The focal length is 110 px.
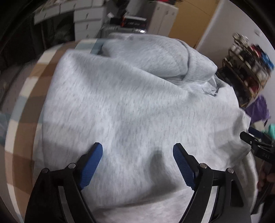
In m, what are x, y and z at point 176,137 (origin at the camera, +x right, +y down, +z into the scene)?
(0.052, 0.027, 0.131)

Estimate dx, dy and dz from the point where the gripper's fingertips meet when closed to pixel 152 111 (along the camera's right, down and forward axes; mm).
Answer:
(21, -42, 5)

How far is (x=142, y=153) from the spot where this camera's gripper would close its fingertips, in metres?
0.019

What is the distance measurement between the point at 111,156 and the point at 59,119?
7.4cm

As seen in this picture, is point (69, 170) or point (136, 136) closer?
point (69, 170)

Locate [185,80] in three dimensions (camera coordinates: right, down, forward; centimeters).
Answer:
(9.9, -7.2, 18.9)

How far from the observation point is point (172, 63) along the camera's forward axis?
0.505ft

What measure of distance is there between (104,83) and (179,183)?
0.152 m

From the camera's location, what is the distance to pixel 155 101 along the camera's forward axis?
0.455 feet

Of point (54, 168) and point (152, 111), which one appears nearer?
point (54, 168)

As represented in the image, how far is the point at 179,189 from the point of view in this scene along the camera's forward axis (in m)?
0.095

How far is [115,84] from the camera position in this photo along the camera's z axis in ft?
0.416

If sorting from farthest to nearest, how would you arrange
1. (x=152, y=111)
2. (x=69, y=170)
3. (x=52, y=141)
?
(x=152, y=111)
(x=52, y=141)
(x=69, y=170)

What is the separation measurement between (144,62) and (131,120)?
0.089m

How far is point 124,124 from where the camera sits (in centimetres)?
12.5

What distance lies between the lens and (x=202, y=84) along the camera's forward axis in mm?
211

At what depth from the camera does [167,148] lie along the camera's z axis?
0.123 metres

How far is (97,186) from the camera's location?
85 millimetres

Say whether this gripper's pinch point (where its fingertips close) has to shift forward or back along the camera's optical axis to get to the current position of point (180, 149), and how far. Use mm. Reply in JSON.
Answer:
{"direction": "back", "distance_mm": 36}

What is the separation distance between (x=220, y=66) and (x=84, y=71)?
1.836 meters

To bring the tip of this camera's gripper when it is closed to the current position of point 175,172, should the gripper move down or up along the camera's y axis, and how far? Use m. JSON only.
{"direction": "down", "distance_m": 0.031}

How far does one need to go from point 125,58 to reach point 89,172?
5.81 inches

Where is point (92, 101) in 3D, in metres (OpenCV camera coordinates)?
(-0.054, -0.019, 0.120)

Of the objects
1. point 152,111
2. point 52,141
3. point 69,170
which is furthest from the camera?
point 152,111

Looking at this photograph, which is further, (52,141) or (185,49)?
(185,49)

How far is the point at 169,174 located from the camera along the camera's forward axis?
105mm
